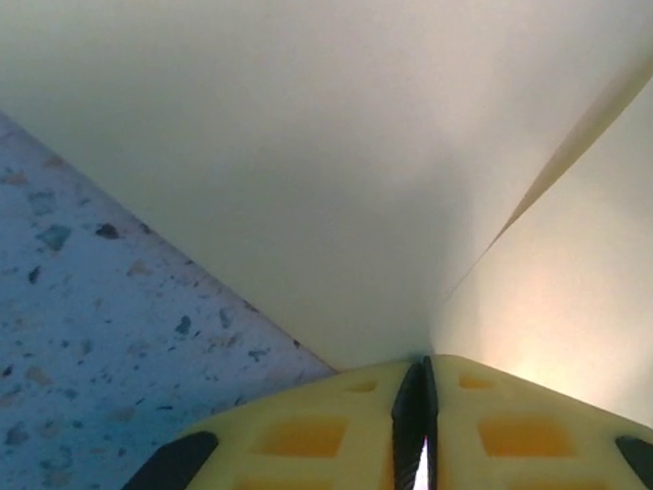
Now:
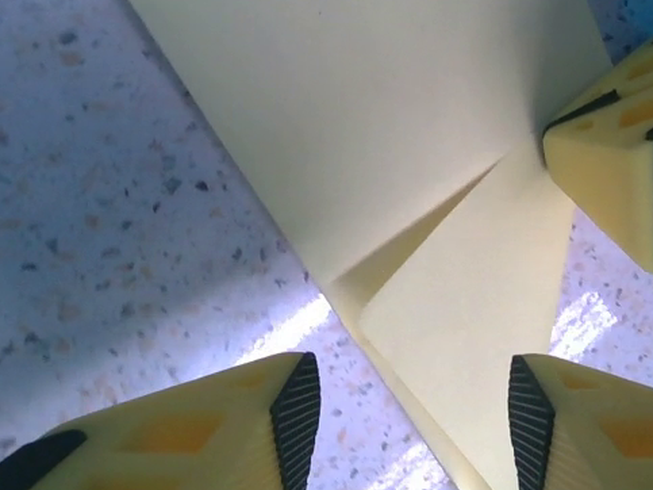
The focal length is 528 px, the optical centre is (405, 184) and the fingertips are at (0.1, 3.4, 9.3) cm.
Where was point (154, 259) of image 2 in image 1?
[46, 353]
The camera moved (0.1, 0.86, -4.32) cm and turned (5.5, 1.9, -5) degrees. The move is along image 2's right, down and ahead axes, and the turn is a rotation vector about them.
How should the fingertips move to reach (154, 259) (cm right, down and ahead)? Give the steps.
Match in image 1: (46, 353)
Lens distortion: small
With the camera's turn undone = (46, 353) rotated by (-5.5, -1.9, 5) degrees = (-10, 381)
Disparity in x = -10 - 154 = -164 px
Pixels from centre = -10 - 405 = -415 px
Depth = (focal length * move right - pixels from centre * move ahead) / disparity = (528 * 0.1 - (-415) * (-4.32)) / (-164) = (52.8 - 1792.8) / (-164) = -1740 / (-164) = 10.6 cm
Right of the camera = (x - centre x) * depth / focal length = (154 - 405) * 10.6 / 528 = -5.0 cm
Down from the camera = (y - centre y) * depth / focal length = (259 - 184) * 10.6 / 528 = 1.5 cm
Offset = (right, down, depth) - fingertips = (-5.0, 1.5, 10.6) - (0.1, 3.4, 9.3) = (-5.1, -1.9, 1.3) cm
Between the fingers? no
